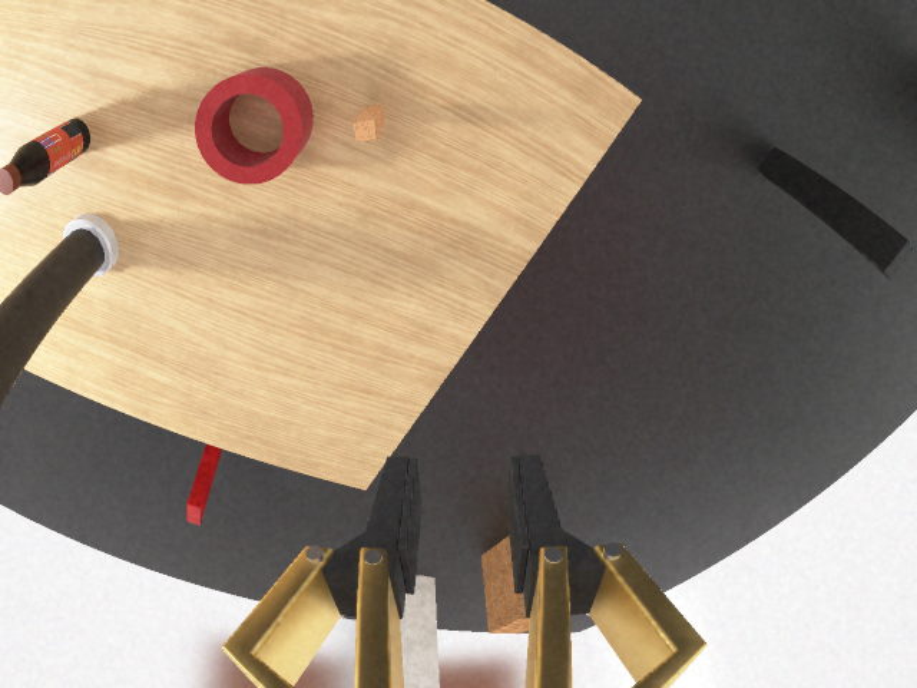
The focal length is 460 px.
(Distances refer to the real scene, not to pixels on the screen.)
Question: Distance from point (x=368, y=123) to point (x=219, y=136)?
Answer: 16.7 centimeters

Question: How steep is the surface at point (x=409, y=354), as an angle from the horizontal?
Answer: 0°

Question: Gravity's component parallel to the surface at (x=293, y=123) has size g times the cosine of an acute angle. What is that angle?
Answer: 89°

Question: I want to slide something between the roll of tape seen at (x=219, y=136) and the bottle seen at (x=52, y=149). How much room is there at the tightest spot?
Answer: 17.7 centimeters

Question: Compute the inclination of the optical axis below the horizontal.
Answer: 49°

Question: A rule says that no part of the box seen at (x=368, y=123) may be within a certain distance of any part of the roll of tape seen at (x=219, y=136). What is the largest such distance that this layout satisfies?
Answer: 5.4 centimeters

